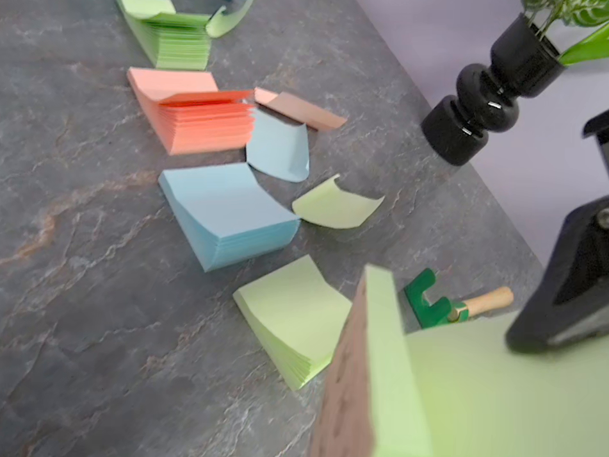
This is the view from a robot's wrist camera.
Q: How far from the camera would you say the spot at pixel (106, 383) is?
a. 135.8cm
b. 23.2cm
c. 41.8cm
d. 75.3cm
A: b
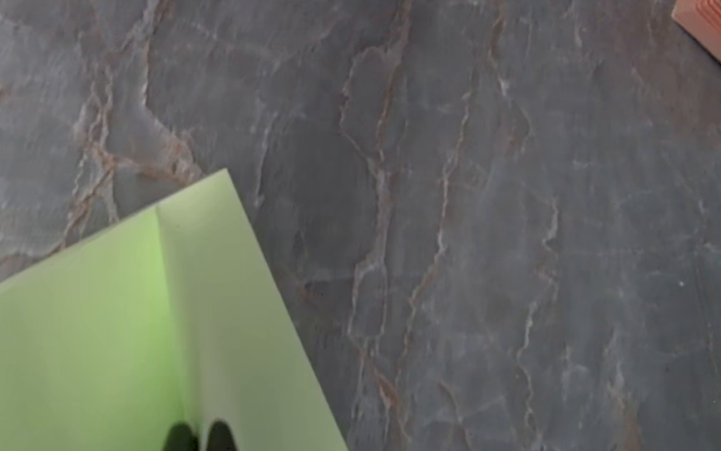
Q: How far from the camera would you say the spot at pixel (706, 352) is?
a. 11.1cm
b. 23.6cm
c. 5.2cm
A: b
